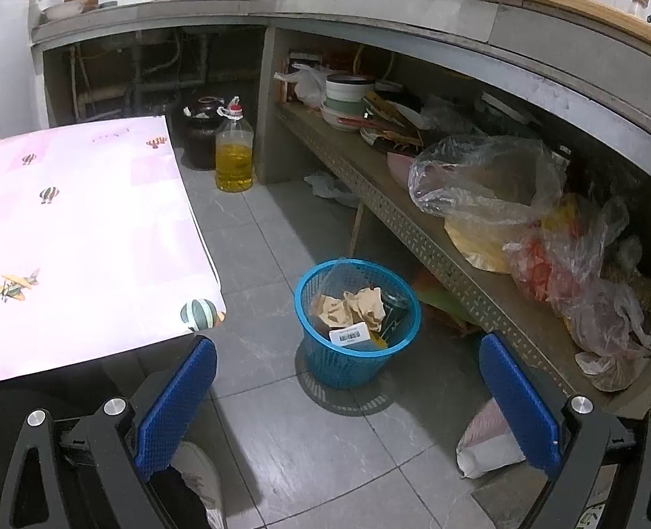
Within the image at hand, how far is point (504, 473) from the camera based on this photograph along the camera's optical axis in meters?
0.475

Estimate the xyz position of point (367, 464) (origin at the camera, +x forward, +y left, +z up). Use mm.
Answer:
(588, -82, -421)

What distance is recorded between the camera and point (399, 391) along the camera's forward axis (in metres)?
0.729

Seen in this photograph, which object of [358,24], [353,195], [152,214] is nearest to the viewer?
[152,214]

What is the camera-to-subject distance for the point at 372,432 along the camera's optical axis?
0.646 metres

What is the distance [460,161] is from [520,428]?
480mm

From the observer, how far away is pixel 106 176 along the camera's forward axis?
0.391 m

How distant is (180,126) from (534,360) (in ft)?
4.973

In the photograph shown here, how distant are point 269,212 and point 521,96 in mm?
1013

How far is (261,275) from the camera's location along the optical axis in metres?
0.963

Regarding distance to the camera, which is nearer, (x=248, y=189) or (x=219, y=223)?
(x=219, y=223)

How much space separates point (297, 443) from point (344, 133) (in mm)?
840

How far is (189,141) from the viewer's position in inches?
50.56

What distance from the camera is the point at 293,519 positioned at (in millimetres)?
484

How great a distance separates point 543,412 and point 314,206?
4.079 feet

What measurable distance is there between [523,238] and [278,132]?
104.2 centimetres

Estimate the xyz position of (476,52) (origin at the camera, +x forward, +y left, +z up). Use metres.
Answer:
(0.323, -0.191, 0.272)

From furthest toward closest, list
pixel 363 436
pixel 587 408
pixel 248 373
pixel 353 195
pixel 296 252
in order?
pixel 353 195 → pixel 296 252 → pixel 248 373 → pixel 363 436 → pixel 587 408

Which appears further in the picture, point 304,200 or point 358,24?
point 304,200

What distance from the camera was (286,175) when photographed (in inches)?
54.22

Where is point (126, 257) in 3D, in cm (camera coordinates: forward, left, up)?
(28.3, 20.0, 0.4)

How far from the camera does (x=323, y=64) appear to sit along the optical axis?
108.1 cm

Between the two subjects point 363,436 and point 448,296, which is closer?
point 363,436
